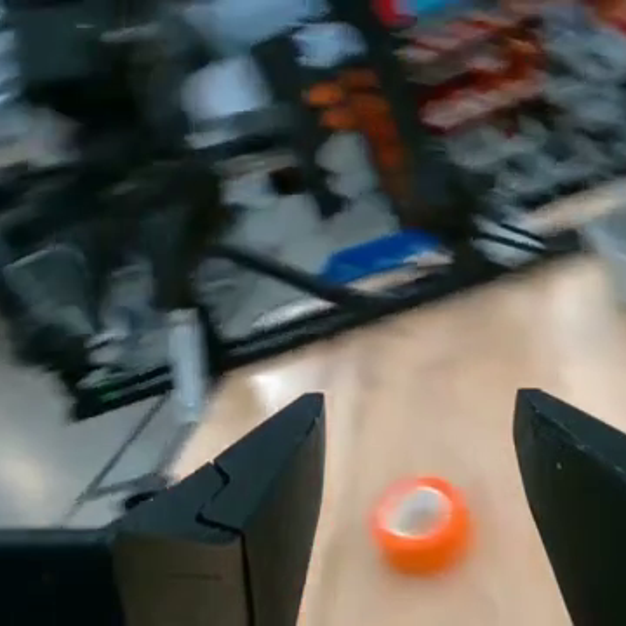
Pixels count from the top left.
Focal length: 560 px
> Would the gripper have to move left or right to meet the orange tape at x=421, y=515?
Right, that's it.
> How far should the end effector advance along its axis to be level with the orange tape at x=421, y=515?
Roughly 215 mm ahead of the tips.
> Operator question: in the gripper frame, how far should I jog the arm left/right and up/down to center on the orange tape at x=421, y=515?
Move 30 mm right and 207 mm down.
